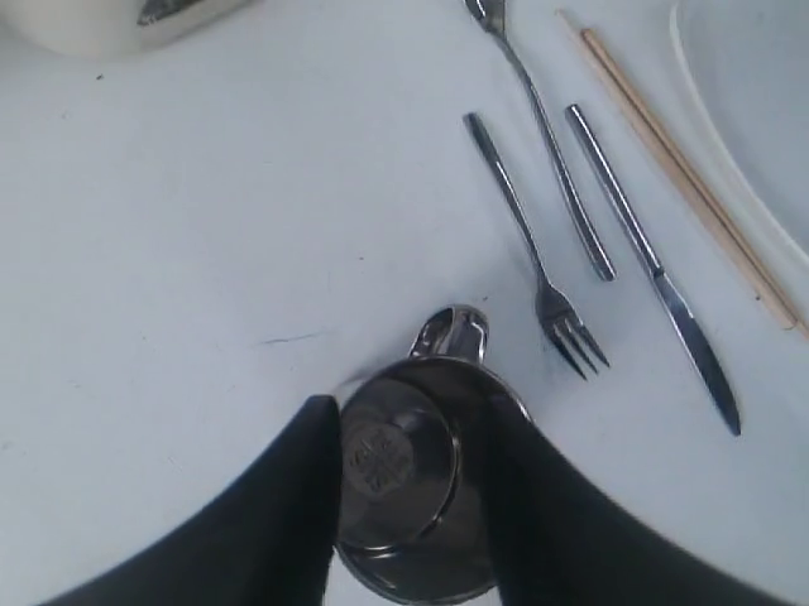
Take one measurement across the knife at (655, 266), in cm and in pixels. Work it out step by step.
Real size ~ 20.4 cm
Opposite edges: (570, 106), (740, 427)
Size in the image = sqrt((740 - 570)**2 + (427 - 106)**2) = 363 px
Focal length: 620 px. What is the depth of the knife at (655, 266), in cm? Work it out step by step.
Distance = focal length * real size / size in the image = 620 * 20.4 / 363 = 34.8 cm
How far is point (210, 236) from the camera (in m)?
0.286
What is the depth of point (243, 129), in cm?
30.3
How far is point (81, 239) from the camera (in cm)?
26.9
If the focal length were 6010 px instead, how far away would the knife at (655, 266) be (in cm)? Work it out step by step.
Distance = focal length * real size / size in the image = 6010 * 20.4 / 363 = 337.8 cm
